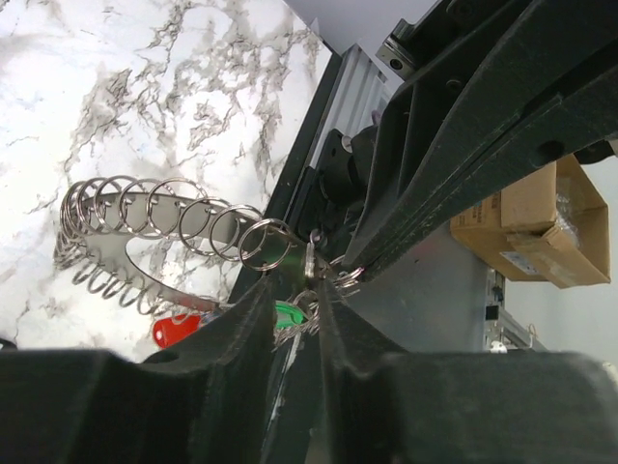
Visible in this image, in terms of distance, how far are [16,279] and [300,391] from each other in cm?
30.5

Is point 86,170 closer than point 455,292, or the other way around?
point 86,170

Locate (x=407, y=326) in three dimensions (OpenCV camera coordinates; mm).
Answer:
(155, 144, 606)

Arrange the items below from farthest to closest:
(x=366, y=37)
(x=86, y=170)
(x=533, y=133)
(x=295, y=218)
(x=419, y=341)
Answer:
(x=366, y=37) → (x=419, y=341) → (x=295, y=218) → (x=86, y=170) → (x=533, y=133)

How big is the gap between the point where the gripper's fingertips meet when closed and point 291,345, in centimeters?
32.3

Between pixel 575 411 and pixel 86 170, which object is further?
pixel 86 170

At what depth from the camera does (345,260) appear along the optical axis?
0.154 meters

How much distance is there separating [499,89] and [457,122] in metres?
0.014

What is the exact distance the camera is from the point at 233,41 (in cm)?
50.1

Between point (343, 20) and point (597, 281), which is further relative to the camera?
point (597, 281)

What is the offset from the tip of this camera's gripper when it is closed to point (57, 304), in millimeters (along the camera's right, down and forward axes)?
(-204, 38, 161)

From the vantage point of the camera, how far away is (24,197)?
12.27 inches

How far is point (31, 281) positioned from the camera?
0.302 meters

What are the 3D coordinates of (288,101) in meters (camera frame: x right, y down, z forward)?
(-0.034, -0.196, 0.545)

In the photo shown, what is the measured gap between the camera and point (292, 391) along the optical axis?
1.435ft

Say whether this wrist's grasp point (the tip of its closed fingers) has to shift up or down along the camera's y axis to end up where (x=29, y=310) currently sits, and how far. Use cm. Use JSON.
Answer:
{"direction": "down", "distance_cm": 4.0}

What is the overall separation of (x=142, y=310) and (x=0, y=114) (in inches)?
8.01

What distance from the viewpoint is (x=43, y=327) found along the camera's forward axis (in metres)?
0.301

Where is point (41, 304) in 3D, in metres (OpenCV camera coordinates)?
(-0.219, 0.055, 0.303)

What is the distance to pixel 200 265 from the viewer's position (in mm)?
401

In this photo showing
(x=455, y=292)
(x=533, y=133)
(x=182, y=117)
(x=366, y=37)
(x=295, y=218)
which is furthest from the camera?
(x=455, y=292)

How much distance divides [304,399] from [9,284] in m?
0.316

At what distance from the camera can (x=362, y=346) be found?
0.081 m

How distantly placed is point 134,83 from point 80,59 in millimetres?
51

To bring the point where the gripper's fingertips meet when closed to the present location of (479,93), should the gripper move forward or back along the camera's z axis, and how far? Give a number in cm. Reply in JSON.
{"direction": "back", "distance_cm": 3.8}

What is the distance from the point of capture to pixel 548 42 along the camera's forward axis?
3.83 inches

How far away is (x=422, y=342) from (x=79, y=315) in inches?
19.59
